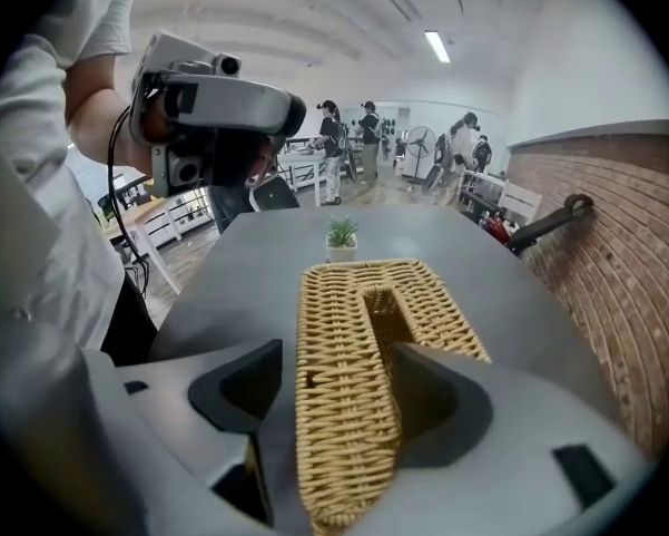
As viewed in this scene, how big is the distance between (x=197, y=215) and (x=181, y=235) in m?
0.454

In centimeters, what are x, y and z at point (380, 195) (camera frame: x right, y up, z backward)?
(86.9, 137.4, -297.4)

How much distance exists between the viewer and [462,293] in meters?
0.252

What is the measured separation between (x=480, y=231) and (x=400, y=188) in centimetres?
351.2

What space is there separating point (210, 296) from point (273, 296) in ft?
0.390

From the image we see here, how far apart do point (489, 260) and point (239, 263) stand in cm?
56.7

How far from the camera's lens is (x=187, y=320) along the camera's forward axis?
21.5 cm

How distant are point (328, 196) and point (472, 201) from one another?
217.3cm

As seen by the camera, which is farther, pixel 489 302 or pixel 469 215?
pixel 469 215

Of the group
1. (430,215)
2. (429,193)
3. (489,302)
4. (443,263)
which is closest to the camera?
(489,302)

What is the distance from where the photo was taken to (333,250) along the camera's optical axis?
28.0 centimetres

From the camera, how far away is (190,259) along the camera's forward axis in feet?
5.643

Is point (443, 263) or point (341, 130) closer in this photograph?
point (443, 263)

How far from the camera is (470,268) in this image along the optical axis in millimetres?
301

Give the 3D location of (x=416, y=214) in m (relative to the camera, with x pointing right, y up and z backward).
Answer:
(0.268, 0.173, -0.499)

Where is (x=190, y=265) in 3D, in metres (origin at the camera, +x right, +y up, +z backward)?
(-1.684, 0.014, -1.620)

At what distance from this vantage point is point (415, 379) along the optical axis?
6.3 centimetres

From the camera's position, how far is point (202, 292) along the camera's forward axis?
0.260 metres

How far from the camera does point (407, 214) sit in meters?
0.496

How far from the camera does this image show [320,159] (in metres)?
1.886

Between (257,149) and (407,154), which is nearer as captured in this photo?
(257,149)

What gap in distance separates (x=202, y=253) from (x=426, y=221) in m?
2.371

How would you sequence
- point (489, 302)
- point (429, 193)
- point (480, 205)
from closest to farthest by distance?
point (489, 302), point (480, 205), point (429, 193)
